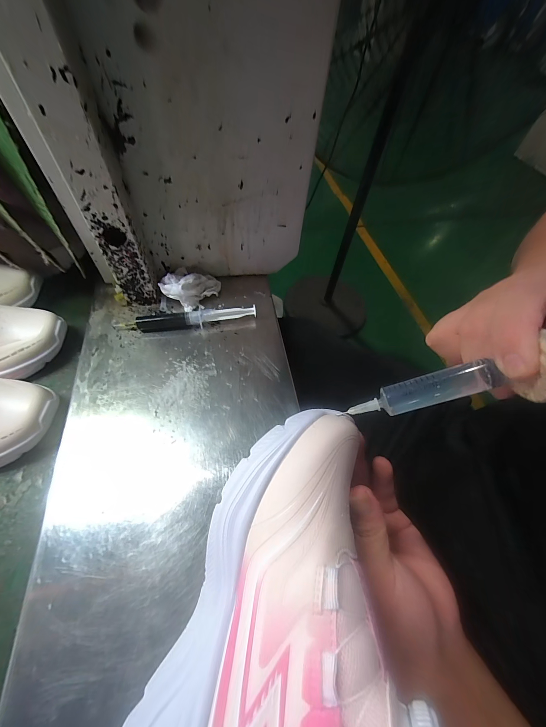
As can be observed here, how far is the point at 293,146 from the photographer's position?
0.278 meters

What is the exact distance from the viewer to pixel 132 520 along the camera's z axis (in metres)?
0.232

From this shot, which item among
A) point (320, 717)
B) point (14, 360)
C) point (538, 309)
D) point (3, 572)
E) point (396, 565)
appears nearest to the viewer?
point (320, 717)

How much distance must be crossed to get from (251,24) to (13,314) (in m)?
0.385

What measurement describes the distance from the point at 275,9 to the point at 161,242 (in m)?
0.238

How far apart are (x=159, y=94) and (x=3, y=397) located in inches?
11.99

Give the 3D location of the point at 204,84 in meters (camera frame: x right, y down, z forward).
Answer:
(-0.057, -0.232, 0.226)

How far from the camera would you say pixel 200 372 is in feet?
1.026

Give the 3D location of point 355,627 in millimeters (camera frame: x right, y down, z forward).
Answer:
(36, 115, 119)

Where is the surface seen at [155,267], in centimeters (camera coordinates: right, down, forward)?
(-15.6, -12.8, 36.3)

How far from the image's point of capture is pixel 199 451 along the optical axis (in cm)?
26.7

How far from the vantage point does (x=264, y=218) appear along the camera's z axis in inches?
13.16

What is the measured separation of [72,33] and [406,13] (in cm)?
66.3

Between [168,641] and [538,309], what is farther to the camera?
[168,641]

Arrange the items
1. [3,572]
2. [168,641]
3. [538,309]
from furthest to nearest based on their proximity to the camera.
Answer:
1. [3,572]
2. [168,641]
3. [538,309]

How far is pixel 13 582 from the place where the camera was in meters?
0.227

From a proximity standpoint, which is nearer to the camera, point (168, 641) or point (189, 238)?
point (168, 641)

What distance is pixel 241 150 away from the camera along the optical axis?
27.2 centimetres

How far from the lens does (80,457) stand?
25.9 centimetres

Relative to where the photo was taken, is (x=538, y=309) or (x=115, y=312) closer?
(x=538, y=309)

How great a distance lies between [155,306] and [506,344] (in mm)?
358

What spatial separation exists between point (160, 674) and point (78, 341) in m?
0.344

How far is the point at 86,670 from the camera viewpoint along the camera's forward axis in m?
0.184
